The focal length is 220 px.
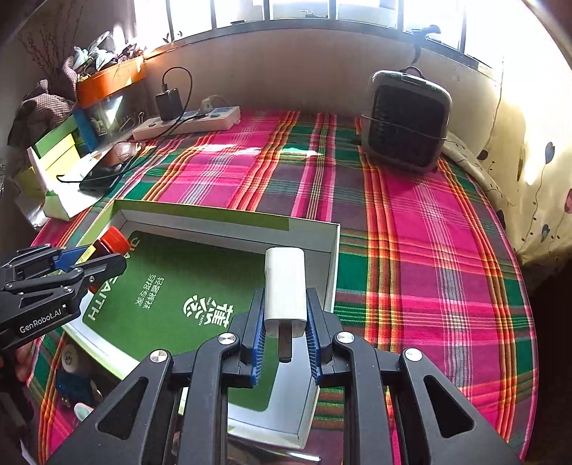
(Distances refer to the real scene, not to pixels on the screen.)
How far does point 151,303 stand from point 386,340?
0.18 m

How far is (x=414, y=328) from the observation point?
13.9 centimetres

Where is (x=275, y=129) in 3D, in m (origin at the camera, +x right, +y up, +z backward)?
(-0.019, 0.184, -0.369)

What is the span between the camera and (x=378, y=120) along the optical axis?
0.814 feet

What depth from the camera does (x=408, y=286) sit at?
0.17 metres

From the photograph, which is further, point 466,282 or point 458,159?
point 458,159

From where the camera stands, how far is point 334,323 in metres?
0.09

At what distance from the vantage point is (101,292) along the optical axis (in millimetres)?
157

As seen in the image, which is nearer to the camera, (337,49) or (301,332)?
(301,332)

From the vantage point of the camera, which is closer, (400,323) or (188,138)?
(400,323)

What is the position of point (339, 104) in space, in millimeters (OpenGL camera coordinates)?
(117, 276, -418)

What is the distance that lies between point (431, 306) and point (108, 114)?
0.75 metres

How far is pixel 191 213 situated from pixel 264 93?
0.40 metres

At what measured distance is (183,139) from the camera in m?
0.37

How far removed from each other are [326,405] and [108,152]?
0.50m

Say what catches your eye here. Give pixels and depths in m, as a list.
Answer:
- white charger plug (286,286): 0.103 m
- bottle (111,242): 0.146 m

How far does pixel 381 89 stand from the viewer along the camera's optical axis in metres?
0.22

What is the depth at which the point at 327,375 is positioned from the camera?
6.4cm
